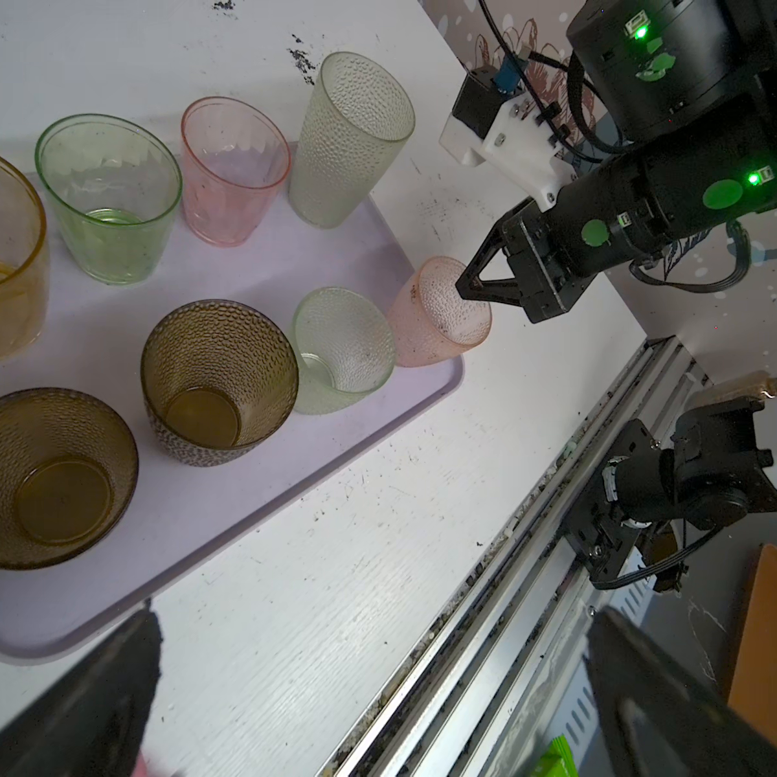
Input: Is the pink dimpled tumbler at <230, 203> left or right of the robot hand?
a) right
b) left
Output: b)
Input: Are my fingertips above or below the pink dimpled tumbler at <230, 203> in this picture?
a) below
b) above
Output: a)
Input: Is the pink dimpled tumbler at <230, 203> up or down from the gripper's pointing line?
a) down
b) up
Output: b)
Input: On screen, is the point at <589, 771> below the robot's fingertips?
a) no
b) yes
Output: b)
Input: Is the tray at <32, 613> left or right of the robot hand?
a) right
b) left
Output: b)
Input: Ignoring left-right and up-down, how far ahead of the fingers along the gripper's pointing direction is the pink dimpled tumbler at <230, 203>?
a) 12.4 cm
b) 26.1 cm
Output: b)
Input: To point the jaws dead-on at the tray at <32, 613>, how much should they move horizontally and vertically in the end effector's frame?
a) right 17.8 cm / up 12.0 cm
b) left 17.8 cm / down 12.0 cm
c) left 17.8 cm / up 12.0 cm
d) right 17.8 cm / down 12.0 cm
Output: b)
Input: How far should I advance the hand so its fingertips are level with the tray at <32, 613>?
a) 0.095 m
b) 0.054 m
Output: a)
